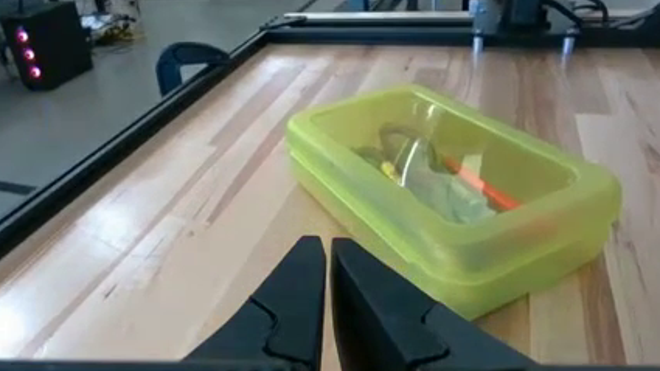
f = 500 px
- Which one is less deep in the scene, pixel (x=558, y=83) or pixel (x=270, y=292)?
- pixel (x=270, y=292)
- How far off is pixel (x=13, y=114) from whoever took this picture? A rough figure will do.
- 2989 mm
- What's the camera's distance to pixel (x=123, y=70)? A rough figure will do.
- 3553 mm
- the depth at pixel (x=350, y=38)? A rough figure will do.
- 747 mm
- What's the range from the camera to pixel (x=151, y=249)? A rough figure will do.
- 361 mm
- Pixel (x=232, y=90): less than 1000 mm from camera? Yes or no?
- yes
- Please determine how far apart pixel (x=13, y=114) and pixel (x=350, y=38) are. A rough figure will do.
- 3031 mm
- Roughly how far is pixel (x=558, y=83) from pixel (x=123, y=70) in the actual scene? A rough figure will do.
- 3539 mm
